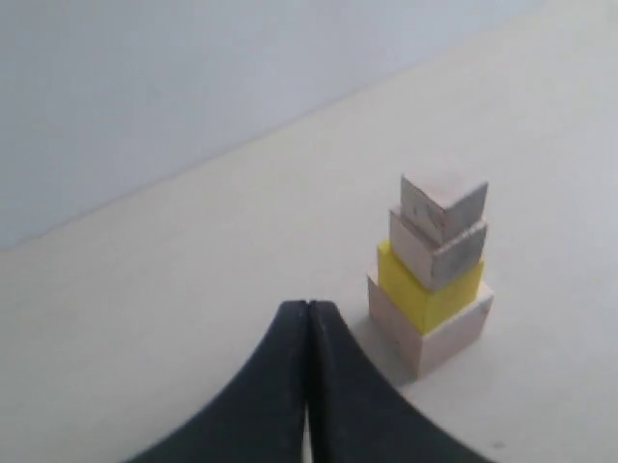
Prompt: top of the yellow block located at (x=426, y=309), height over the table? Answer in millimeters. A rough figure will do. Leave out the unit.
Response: 135

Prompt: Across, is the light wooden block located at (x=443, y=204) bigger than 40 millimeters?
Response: yes

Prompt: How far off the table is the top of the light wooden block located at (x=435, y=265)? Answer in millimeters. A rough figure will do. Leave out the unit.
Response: 184

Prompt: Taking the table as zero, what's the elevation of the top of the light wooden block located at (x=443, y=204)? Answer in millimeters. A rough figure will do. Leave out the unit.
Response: 228

